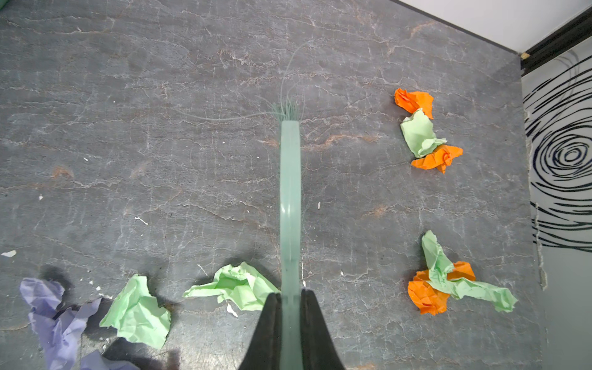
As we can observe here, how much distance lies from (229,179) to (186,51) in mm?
181

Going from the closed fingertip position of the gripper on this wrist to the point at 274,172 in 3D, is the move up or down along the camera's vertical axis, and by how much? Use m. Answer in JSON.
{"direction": "up", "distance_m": 0.065}

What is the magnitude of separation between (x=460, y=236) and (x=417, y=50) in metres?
0.296

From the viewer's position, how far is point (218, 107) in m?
0.274

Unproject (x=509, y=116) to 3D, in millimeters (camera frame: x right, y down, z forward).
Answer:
(389, -113, 364)

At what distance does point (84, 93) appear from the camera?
9.80 inches

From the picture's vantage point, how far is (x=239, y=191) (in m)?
0.254

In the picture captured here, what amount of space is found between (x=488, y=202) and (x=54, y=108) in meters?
0.591

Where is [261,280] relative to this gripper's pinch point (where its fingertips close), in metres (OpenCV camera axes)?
(-0.028, 0.044, 0.123)

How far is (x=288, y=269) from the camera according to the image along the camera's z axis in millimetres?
87

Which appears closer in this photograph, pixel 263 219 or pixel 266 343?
pixel 266 343

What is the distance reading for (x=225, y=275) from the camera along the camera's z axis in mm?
220

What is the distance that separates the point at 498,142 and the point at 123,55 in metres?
0.577

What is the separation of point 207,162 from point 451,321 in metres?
0.363

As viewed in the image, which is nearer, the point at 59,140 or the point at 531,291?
the point at 59,140

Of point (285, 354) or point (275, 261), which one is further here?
point (275, 261)

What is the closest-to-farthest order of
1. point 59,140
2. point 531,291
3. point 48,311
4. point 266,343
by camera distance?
point 266,343 → point 48,311 → point 59,140 → point 531,291

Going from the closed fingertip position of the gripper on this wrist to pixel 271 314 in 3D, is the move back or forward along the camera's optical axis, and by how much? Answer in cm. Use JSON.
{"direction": "back", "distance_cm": 1.8}

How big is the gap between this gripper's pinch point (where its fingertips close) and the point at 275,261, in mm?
153

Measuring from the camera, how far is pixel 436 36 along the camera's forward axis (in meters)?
0.378

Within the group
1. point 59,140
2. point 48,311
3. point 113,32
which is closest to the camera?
point 48,311

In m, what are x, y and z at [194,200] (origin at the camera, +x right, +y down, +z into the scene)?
(-0.111, 0.018, 0.243)

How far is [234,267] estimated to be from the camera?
0.767ft

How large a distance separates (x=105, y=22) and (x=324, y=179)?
350 mm

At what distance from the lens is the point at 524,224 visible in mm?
317

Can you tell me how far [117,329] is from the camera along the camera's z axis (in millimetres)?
204

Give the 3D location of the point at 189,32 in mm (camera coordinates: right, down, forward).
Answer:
(-140, -200, 292)
